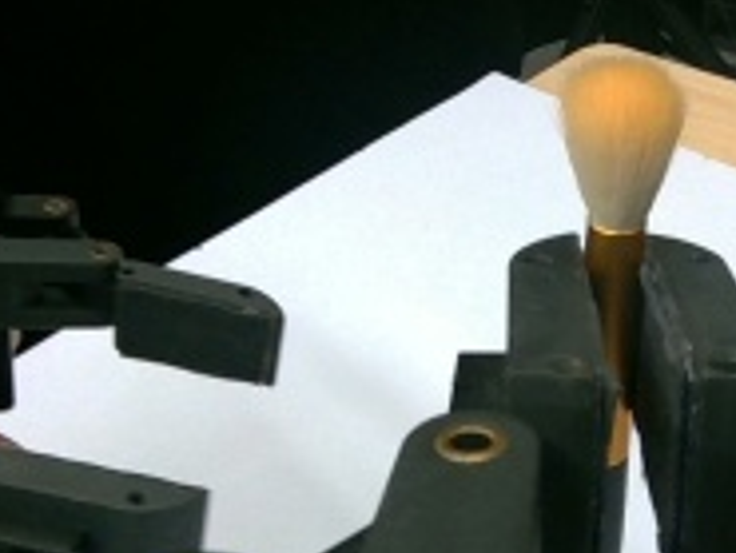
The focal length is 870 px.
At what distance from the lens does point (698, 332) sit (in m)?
0.08

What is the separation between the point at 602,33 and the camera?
1.56 metres

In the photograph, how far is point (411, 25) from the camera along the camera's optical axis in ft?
4.76

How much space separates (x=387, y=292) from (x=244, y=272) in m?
0.10

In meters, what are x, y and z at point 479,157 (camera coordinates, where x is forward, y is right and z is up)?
(0.549, 0.072, 0.077)

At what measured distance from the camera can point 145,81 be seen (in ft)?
3.98

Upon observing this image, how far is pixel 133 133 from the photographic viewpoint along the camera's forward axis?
1228mm

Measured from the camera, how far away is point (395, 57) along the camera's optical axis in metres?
1.45

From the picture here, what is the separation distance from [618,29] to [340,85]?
0.55 meters

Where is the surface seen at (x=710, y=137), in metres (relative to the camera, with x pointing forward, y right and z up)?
(0.525, 0.219, 0.090)

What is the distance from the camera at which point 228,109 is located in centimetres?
130.1

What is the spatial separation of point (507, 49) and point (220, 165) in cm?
60.6

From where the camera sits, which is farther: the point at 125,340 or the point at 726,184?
the point at 726,184

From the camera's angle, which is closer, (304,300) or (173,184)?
(304,300)

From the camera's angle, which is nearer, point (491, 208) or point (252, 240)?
point (491, 208)

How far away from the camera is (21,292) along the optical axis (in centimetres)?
21.4

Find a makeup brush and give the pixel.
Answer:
(618,153)

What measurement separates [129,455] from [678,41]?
4.492ft
